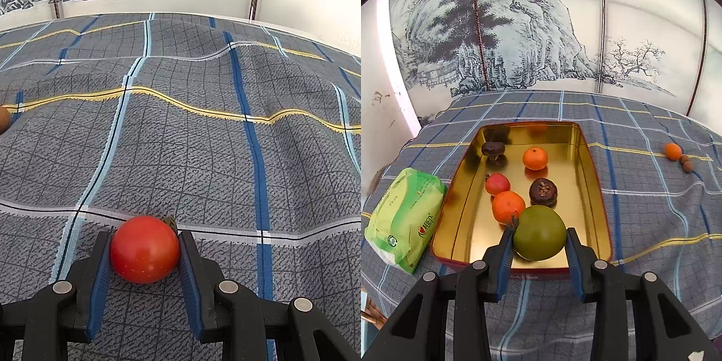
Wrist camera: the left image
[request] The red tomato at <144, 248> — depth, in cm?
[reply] 10.2
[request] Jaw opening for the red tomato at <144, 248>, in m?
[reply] 0.031
